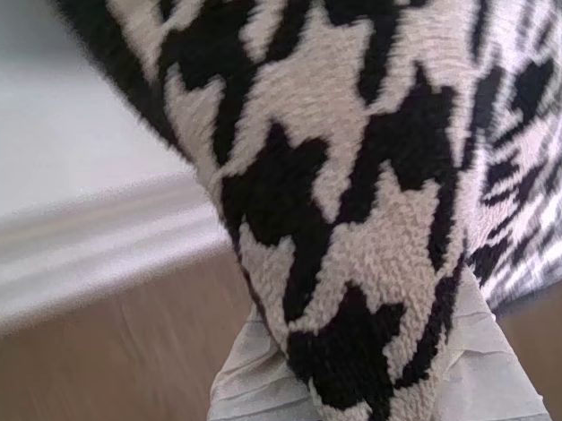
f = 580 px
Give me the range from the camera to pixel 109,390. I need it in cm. Estimated at 76.3 cm.
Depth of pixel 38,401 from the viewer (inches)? Estimated at 27.5 in.
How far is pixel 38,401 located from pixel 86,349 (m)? Looks like 0.086 m.
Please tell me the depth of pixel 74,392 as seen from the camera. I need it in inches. I'd estimate 28.8 in.
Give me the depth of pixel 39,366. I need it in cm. Roughly 71.1 cm from the viewpoint.
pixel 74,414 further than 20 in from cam yep
